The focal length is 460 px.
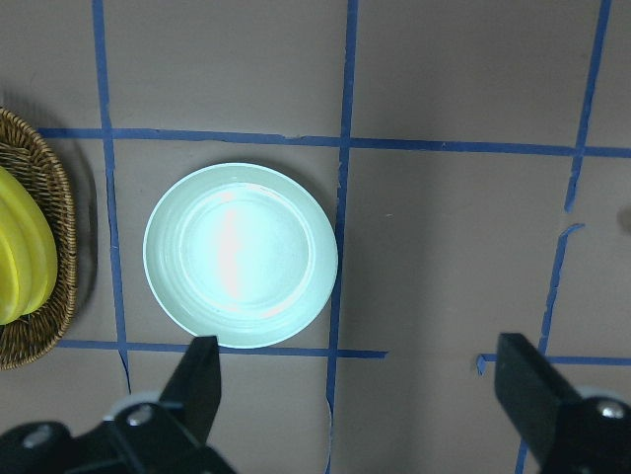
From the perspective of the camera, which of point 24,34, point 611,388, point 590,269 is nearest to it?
point 24,34

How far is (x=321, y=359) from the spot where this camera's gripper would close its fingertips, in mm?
383

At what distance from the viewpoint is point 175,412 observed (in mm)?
109

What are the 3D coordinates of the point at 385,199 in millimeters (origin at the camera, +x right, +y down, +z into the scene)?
(65, -36, 479)

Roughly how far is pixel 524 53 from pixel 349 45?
16.8cm

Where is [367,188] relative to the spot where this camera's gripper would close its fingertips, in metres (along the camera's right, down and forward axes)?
(0.034, -0.087, 0.316)

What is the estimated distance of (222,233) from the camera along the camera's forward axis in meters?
0.480

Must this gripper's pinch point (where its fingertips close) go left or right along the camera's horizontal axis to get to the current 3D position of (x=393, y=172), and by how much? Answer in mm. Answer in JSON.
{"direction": "right", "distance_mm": 60}

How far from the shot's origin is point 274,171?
1.462ft

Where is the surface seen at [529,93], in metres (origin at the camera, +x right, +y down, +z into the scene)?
(0.203, -0.139, 0.453)

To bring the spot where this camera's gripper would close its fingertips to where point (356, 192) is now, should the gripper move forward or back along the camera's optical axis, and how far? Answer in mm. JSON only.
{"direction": "forward", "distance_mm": 317}

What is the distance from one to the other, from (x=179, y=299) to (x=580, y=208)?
0.433 m

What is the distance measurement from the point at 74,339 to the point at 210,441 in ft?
0.652

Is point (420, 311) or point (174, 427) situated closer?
point (174, 427)

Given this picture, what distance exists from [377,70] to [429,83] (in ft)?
0.173

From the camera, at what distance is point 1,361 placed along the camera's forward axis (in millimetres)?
493

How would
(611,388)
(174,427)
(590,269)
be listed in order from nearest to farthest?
(174,427) → (590,269) → (611,388)

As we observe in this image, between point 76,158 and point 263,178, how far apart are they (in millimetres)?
192

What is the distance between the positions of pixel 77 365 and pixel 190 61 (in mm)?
361

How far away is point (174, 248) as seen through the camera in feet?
1.576

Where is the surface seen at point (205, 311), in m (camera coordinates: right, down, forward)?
(-0.127, 0.082, 0.498)

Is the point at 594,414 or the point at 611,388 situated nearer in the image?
the point at 594,414

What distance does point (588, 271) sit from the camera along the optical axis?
0.502m

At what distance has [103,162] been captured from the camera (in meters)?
0.467

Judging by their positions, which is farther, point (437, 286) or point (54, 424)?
point (437, 286)

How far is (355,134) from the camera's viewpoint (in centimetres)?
46.1

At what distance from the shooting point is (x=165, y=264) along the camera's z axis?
0.481m
